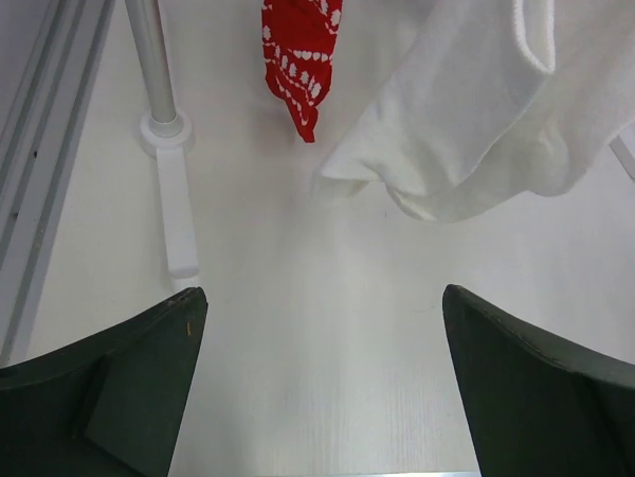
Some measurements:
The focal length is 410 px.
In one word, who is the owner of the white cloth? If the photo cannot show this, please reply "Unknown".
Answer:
Unknown
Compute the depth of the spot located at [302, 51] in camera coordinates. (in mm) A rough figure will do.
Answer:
384
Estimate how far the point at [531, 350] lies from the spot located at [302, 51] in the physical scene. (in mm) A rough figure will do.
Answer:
362
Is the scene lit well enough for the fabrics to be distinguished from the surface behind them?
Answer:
Yes, the lighting is sufficient to distinguish the fabrics from the pale surface.
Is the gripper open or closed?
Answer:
It is open.
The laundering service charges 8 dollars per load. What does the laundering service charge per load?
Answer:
The laundering service charges 8 dollars per load.
